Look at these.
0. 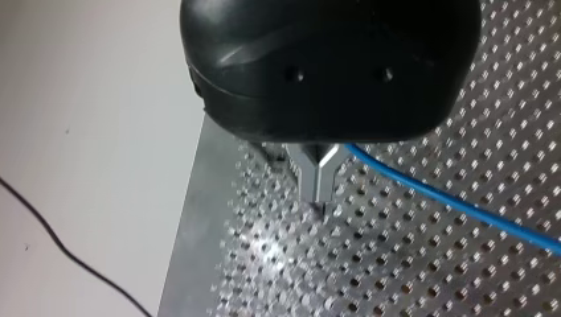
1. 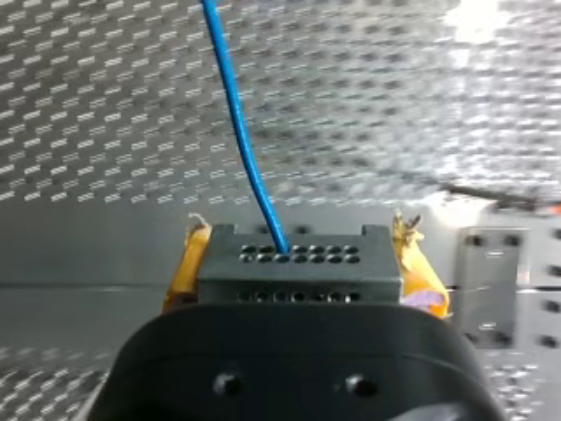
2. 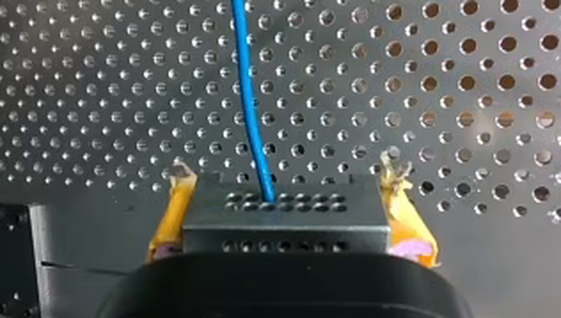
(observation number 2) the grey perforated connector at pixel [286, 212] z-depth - 11 centimeters
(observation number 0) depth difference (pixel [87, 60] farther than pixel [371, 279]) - 120 centimeters
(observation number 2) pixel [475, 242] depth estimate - 31 centimeters
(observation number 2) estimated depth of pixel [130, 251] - 40 centimeters
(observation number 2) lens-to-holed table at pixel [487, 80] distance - 29 centimeters
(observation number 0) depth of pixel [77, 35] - 160 centimeters
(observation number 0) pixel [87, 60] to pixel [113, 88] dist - 20 centimeters
